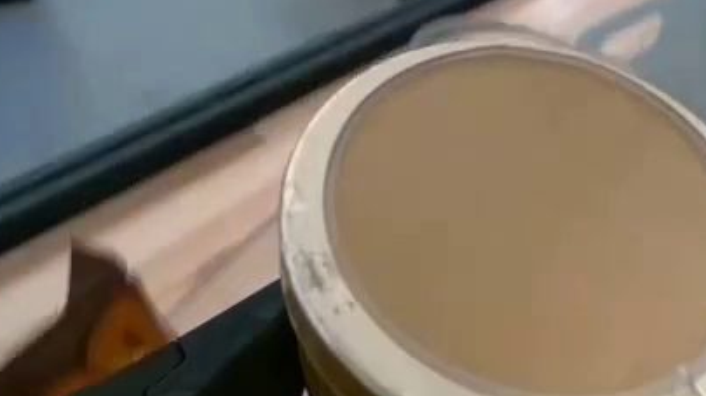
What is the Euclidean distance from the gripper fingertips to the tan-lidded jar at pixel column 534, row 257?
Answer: 52 mm
